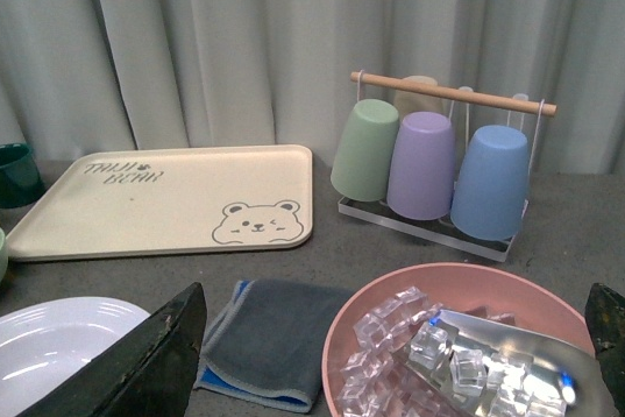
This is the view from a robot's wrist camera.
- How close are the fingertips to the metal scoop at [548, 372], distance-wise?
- The metal scoop at [548, 372] is 26.0 cm away.
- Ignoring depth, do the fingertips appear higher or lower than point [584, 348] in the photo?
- In the photo, the fingertips appear higher than point [584, 348].
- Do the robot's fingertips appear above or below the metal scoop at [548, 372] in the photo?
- In the photo, the robot's fingertips are above the metal scoop at [548, 372].
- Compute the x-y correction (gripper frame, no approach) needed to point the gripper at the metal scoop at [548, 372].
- The gripper should go 12.5 cm right and 18.8 cm down.
